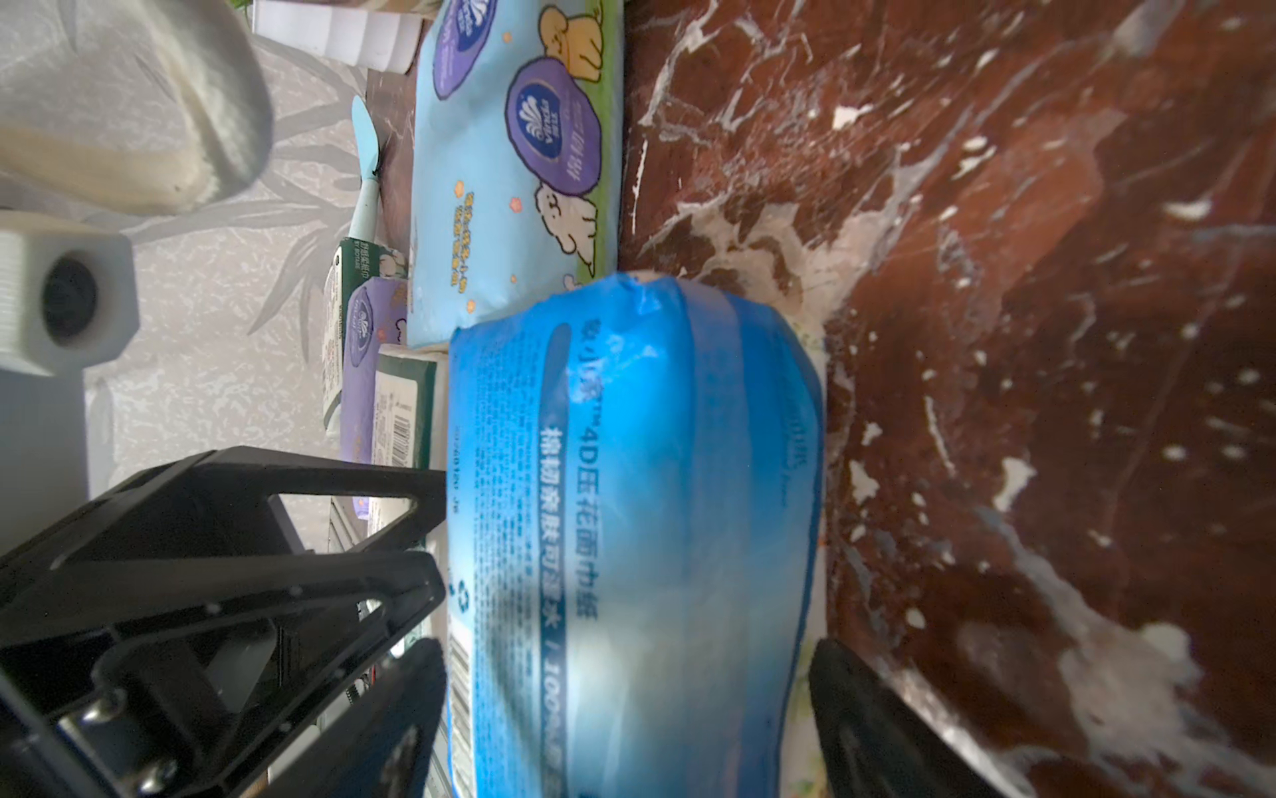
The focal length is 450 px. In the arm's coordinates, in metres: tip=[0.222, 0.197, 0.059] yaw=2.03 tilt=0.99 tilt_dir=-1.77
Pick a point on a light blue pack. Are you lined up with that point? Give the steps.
Light blue pack: pixel (635, 425)
Where the gripper would land if lowered vertically: (625, 657)
Gap right in the image ≈ 0.016 m
Gap up in the image ≈ 0.046 m
Image right, in the arm's axes = (cos(yaw), sin(yaw)) = (cos(2.03), sin(2.03)) = (-0.443, 0.896)
Image up, in the arm's axes = (-sin(yaw), cos(yaw)) = (-0.896, -0.443)
Move = gap right × image right + gap up × image up = 0.016 × (-0.443, 0.896) + 0.046 × (-0.896, -0.443) = (-0.048, -0.006) m
Goal = tip + move = (0.222, 0.197) + (-0.048, -0.006) = (0.174, 0.191) m
Length of the move = √((-0.048)² + (-0.006)²) = 0.048 m
Lined up (within 0.02 m)? 0.048 ≥ 0.02, so no
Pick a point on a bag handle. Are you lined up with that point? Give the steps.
Bag handle: pixel (236, 142)
Where the gripper would land if lowered vertically: (625, 657)
Gap right in the image ≈ -0.042 m
Gap up in the image ≈ 0.099 m
Image right, in the arm's axes = (cos(yaw), sin(yaw)) = (cos(2.03), sin(2.03)) = (-0.443, 0.896)
Image up, in the arm's axes = (-sin(yaw), cos(yaw)) = (-0.896, -0.443)
Move = gap right × image right + gap up × image up = -0.042 × (-0.443, 0.896) + 0.099 × (-0.896, -0.443) = (-0.070, -0.081) m
Goal = tip + move = (0.222, 0.197) + (-0.070, -0.081) = (0.152, 0.116) m
Length of the move = √((-0.070)² + (-0.081)²) = 0.107 m
Lined up (within 0.02 m)? 0.107 ≥ 0.02, so no
